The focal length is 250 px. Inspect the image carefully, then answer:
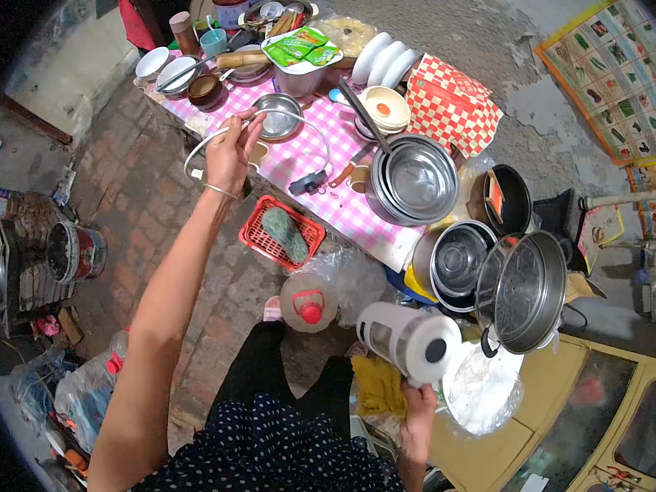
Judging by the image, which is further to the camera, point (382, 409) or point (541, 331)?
point (541, 331)

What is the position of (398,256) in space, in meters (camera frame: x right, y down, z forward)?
(0.199, 0.028, 0.696)

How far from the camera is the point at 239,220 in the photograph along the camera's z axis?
3.921 ft

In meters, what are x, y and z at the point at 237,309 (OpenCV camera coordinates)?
(-0.458, 0.310, 1.183)

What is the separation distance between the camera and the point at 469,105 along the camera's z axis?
499 mm

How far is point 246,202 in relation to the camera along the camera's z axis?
1183 mm

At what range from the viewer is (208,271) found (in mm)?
1186

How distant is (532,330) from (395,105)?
0.807 meters

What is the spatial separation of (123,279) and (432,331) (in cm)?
149.6

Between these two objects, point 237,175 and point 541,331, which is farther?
point 541,331

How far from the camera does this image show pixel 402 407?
320mm

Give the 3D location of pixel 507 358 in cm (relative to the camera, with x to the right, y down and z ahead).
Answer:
(64.1, 40.6, 67.0)

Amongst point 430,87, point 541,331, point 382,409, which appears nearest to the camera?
point 382,409

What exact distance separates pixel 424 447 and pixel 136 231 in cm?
149.0

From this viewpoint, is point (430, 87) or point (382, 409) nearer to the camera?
point (382, 409)

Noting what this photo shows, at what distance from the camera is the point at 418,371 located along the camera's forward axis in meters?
0.297

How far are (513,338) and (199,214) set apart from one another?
845 millimetres

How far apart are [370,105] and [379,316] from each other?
0.527 m

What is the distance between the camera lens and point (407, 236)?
2.325ft

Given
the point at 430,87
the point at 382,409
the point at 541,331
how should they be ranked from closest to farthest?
the point at 382,409
the point at 430,87
the point at 541,331

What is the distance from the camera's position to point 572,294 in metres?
0.578

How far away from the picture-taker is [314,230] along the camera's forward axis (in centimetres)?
113.0

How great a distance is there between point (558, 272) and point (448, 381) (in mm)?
491
